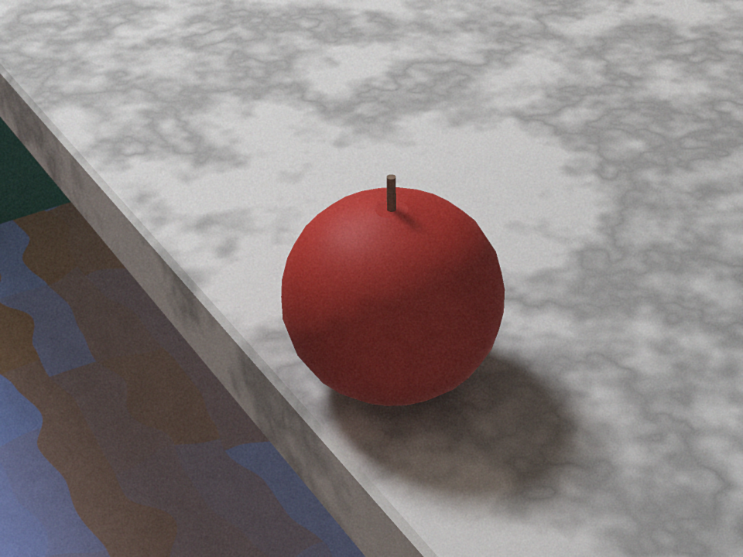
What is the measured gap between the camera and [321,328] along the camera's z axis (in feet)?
1.225

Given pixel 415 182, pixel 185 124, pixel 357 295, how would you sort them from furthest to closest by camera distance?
pixel 185 124 > pixel 415 182 > pixel 357 295

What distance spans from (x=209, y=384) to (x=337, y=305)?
1.231 m

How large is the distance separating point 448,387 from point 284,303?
0.164 feet

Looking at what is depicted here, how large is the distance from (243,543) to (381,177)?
938 mm

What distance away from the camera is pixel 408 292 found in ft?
1.199

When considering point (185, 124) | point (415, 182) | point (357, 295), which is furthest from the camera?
point (185, 124)

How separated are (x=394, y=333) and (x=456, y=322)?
17 mm

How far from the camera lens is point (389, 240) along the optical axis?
0.370m

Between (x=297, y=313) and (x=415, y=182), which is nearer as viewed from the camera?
(x=297, y=313)

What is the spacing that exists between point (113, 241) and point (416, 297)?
0.593 feet

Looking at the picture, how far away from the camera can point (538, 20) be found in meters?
0.605

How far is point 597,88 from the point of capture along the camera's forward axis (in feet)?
1.817

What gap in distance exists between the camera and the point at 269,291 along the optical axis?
17.64 inches

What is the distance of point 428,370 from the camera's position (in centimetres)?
37.4

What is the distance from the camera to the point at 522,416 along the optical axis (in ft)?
1.303

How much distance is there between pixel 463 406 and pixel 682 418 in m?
0.061

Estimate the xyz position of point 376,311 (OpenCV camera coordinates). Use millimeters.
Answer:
(1, 8, 366)

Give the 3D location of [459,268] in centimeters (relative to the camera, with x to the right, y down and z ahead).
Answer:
(2.3, -0.3, 37.2)

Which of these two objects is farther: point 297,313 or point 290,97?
point 290,97

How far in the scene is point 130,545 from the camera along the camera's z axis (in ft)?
4.541

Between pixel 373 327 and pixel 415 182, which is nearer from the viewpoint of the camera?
pixel 373 327

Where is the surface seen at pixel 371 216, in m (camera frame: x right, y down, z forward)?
(0.000, -0.016, 0.377)
